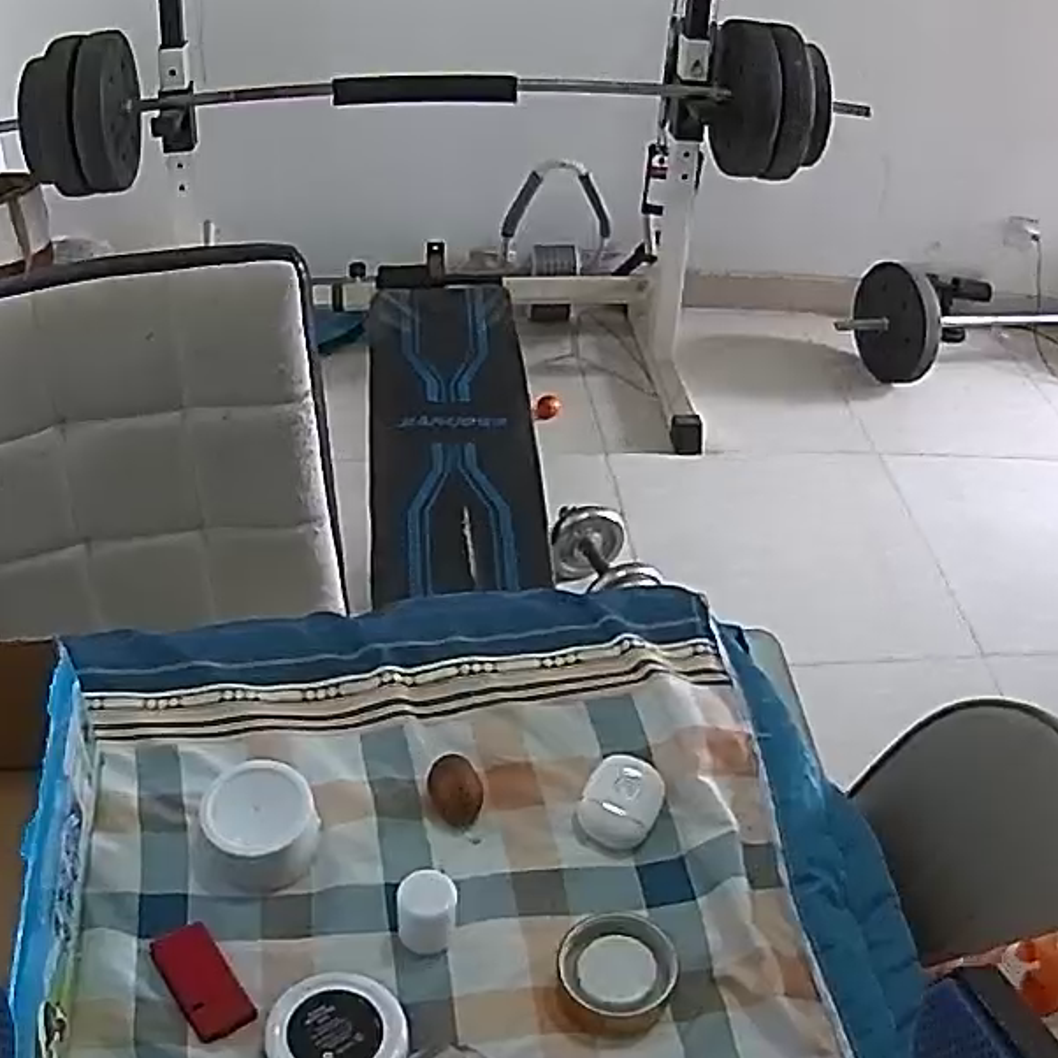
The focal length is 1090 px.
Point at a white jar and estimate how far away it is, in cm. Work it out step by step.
Pixel: (262, 825)
Opposite edges: (222, 770), (302, 872)
Apparent size = √((302 − 222)² + (872 − 770)²) = 130 px
Real size ≈ 7.7 cm
Depth = focal length × real size / apparent size = 1090 × 7.7 / 130 = 64.6 cm
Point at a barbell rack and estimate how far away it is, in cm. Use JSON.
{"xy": [438, 92], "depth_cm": 177.6}
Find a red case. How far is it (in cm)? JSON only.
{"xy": [204, 983], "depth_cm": 56.8}
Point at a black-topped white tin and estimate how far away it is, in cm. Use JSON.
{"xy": [336, 1036], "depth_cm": 53.4}
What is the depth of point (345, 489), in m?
1.971
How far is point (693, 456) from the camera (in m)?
2.120
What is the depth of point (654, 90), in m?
1.826
